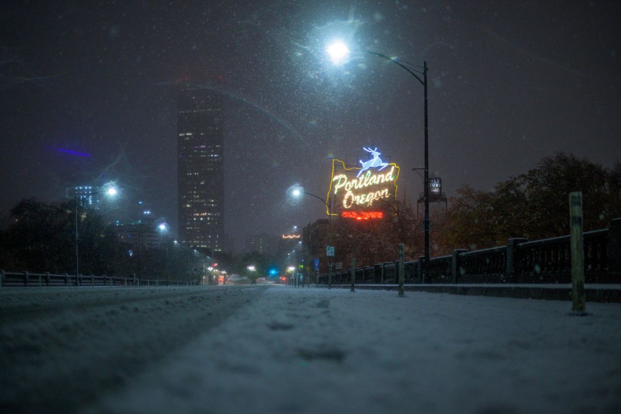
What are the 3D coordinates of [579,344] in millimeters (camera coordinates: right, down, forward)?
(1408, 719, 2477)

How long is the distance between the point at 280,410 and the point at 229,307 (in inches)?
164

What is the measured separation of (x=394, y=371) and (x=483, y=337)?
3.90ft

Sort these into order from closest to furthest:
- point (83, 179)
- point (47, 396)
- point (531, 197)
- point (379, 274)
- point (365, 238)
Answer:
point (47, 396) < point (379, 274) < point (531, 197) < point (365, 238) < point (83, 179)

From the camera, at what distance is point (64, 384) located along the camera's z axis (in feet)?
4.49

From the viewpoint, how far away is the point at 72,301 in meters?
6.38

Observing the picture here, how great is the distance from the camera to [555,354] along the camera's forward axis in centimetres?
216

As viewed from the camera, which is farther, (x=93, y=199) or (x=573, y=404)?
(x=93, y=199)

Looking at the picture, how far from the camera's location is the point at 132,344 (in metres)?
2.14

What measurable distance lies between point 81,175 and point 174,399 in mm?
71780

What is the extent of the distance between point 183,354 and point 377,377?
2.61 ft

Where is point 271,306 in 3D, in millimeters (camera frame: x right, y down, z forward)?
(-441, 1118, 5293)

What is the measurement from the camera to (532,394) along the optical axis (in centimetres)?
150

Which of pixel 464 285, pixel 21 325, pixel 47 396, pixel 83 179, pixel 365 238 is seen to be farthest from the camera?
pixel 83 179

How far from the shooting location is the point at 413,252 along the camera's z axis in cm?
5156

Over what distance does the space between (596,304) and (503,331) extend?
16.3ft

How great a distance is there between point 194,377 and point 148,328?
149cm

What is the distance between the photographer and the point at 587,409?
1354 mm

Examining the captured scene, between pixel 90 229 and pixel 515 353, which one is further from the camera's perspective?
pixel 90 229

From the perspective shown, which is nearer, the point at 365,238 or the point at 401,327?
the point at 401,327

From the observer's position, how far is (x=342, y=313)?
4.38 metres

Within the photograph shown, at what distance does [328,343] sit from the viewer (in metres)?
2.32

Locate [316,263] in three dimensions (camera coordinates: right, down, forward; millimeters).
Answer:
(698, 6681, 56188)
